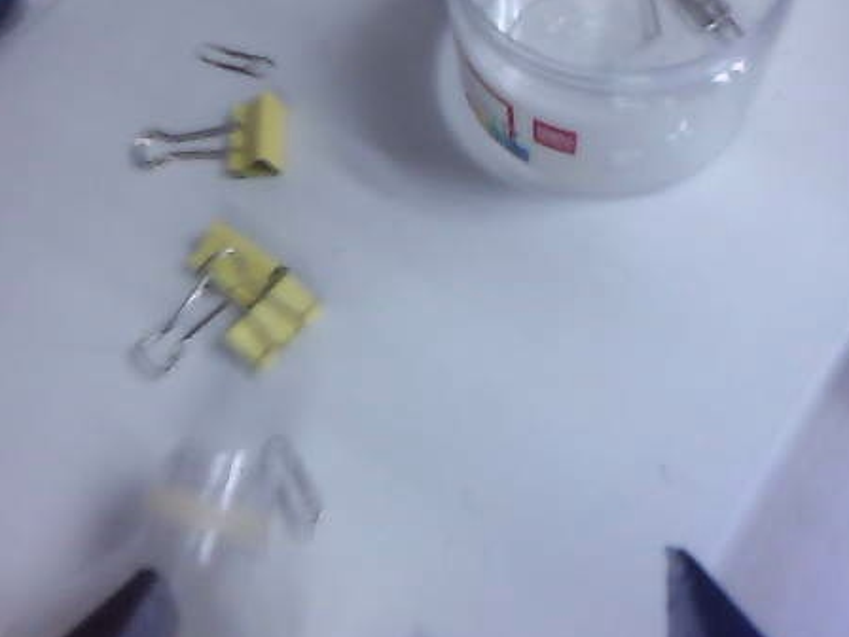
- Teleop check — nudging the hand 100 mm forward, would it still be short of the yellow binder clip at (x=252, y=150)?
- yes
- What is the lateral distance, with direction, from the gripper tips to the yellow binder clip at (x=252, y=150), in millimeters?
- 72 mm to the left
